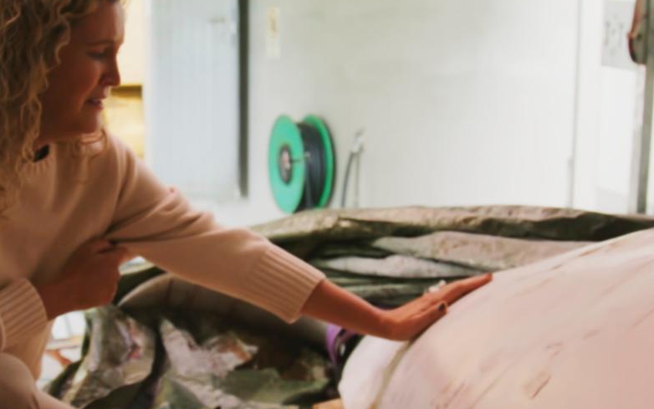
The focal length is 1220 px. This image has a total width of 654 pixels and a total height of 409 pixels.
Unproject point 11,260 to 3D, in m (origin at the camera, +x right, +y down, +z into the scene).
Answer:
(-0.45, 0.08, 1.73)

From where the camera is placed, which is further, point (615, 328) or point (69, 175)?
point (69, 175)

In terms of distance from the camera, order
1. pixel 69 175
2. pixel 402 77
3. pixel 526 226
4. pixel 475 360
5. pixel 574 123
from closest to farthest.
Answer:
pixel 475 360, pixel 69 175, pixel 526 226, pixel 574 123, pixel 402 77

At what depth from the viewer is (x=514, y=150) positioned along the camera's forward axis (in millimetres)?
3448

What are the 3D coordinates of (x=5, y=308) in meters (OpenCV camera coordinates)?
(-0.44, 0.14, 1.66)

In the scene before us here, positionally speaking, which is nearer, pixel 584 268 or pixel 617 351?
pixel 617 351

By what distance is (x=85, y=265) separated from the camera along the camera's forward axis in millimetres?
1777

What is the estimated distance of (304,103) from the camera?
4637 mm

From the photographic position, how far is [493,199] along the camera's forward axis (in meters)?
3.54

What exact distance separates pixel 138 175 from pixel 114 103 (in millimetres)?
3454

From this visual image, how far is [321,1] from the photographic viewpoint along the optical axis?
4469 millimetres

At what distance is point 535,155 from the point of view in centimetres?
334

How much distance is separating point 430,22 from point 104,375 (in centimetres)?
176

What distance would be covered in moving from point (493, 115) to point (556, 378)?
2327 millimetres

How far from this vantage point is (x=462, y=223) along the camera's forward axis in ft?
8.61

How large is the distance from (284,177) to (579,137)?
168cm

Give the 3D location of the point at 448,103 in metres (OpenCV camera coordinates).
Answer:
(0.37, -0.31, 3.78)

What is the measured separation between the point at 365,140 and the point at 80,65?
8.71ft

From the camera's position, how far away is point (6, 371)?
1595 mm

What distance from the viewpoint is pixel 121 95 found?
5308 millimetres

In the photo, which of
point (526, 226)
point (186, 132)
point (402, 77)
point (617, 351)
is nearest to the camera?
point (617, 351)

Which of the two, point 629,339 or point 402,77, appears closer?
point 629,339

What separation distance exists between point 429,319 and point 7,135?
0.63 meters
